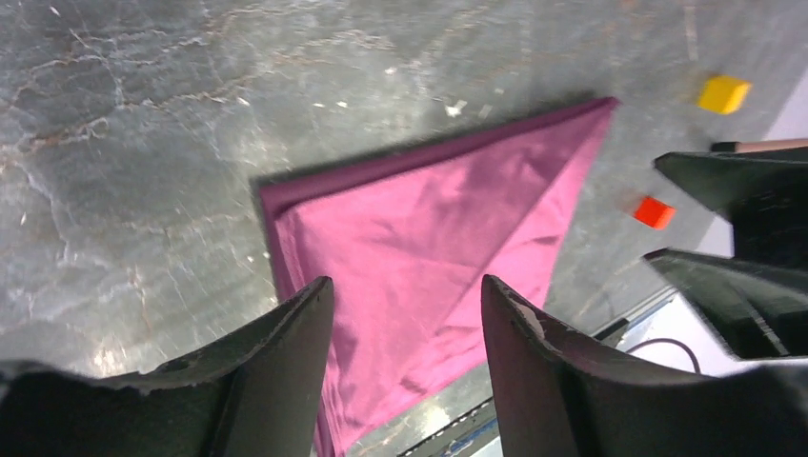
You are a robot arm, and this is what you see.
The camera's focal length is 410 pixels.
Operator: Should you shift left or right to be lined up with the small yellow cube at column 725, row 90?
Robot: Right
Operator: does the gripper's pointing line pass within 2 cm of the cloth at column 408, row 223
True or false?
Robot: False
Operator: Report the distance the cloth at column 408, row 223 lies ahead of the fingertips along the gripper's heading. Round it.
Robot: 7 cm
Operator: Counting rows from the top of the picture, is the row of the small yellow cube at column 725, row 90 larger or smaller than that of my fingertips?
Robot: Smaller
